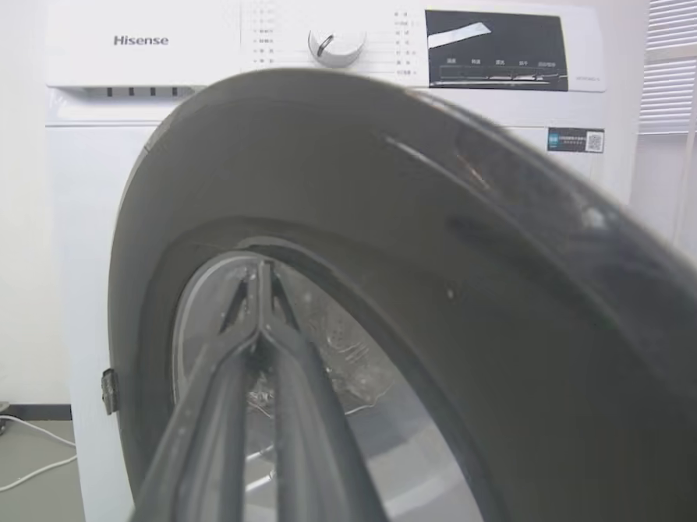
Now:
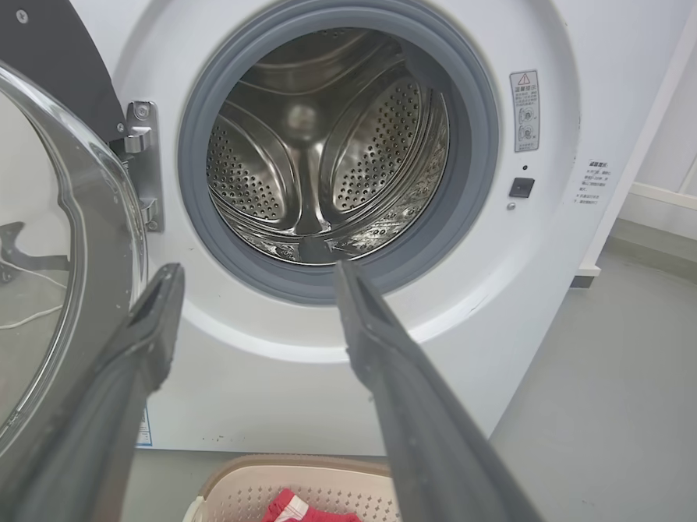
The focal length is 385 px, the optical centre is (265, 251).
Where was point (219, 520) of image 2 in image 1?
out of view
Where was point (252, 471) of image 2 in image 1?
out of view
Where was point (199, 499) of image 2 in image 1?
out of view
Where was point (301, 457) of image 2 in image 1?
out of view
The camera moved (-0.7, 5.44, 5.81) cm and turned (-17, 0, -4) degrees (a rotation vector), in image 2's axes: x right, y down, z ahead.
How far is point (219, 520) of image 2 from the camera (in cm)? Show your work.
Same point in image 1: out of view, so can't triangulate
Depth by eye ~ 44.9 cm
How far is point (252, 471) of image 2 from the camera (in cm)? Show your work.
Same point in image 1: out of view, so can't triangulate
Depth by eye ~ 47.5 cm
